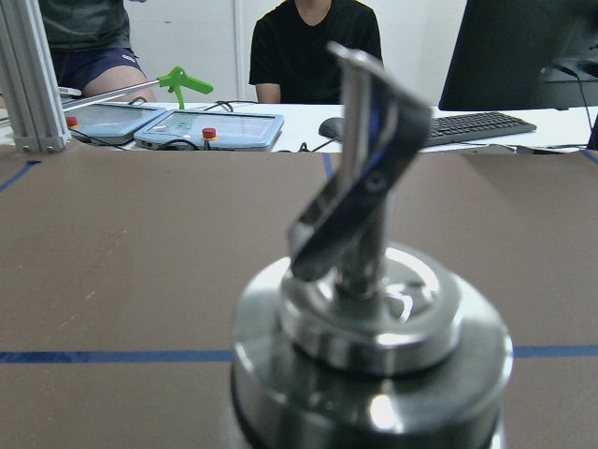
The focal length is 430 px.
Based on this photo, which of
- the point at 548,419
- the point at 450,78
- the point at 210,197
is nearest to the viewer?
the point at 548,419

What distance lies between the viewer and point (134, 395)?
0.880 feet

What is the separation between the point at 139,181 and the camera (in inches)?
21.37

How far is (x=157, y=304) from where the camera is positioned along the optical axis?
343mm

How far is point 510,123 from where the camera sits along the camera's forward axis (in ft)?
3.635

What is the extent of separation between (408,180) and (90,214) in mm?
390

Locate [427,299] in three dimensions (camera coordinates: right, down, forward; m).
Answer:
(0.049, 0.029, 0.166)

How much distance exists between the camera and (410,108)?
130 mm

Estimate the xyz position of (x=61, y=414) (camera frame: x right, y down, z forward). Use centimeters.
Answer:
(-14.1, 11.3, 25.4)

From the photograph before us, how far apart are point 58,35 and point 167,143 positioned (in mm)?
821

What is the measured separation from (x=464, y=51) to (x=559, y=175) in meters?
0.243

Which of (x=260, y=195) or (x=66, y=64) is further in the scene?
(x=66, y=64)

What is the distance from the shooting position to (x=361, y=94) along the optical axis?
0.135 metres

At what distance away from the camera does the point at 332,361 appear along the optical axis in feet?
0.514

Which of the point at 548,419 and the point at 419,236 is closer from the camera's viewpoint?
the point at 548,419

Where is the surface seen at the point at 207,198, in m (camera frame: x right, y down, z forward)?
(-0.108, -0.028, 0.507)

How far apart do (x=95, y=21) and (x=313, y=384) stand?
64.26 inches

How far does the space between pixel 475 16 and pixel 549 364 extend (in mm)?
554

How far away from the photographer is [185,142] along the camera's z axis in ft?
2.893

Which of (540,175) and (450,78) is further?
(450,78)

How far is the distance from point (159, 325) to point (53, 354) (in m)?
0.071

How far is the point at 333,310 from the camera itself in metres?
0.161

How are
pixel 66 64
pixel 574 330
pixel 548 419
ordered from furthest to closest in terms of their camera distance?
pixel 66 64 → pixel 574 330 → pixel 548 419
